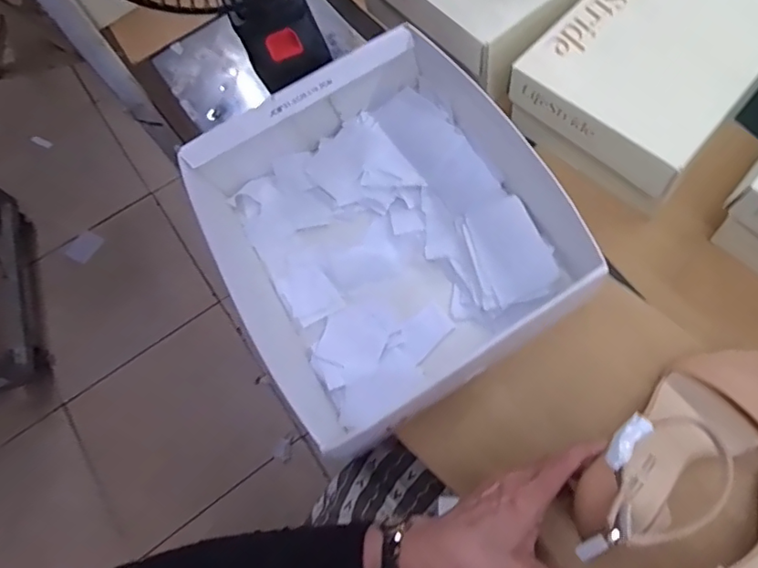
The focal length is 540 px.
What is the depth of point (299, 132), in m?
0.467
